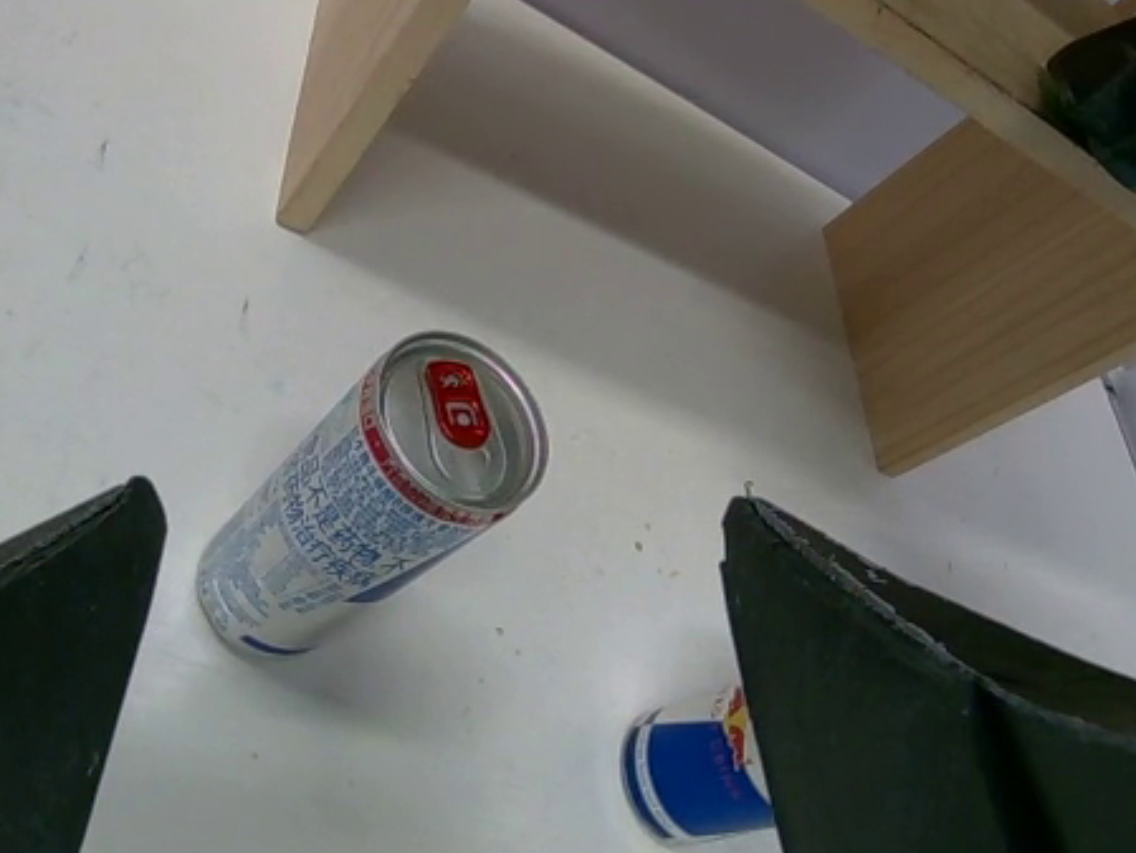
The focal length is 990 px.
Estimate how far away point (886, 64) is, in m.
0.657
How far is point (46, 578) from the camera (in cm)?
11.2
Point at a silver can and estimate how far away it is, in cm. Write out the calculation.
Pixel: (426, 454)
Edge pixels: (304, 441), (429, 566)
Apparent size = √((429 − 304)² + (566 − 441)²) = 177 px
Physical size ≈ 4.7 cm
Distance from the camera = focal length × physical size ÷ apparent size = 990 × 4.7 ÷ 177 = 26.3 cm
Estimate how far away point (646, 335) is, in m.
0.529
